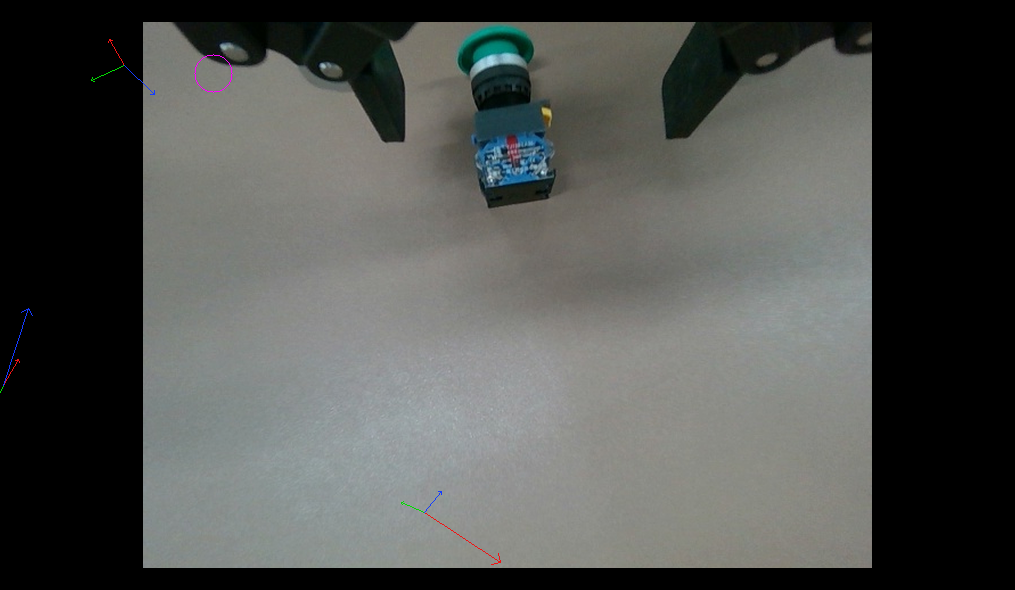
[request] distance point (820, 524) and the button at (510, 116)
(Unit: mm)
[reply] 235 mm
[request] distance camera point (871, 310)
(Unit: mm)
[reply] 217 mm
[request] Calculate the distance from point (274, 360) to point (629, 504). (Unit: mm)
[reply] 184 mm
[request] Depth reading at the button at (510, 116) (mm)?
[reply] 199 mm
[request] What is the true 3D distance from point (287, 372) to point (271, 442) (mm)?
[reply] 33 mm
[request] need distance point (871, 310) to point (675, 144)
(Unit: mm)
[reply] 128 mm
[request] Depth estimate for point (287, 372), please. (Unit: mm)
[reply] 214 mm
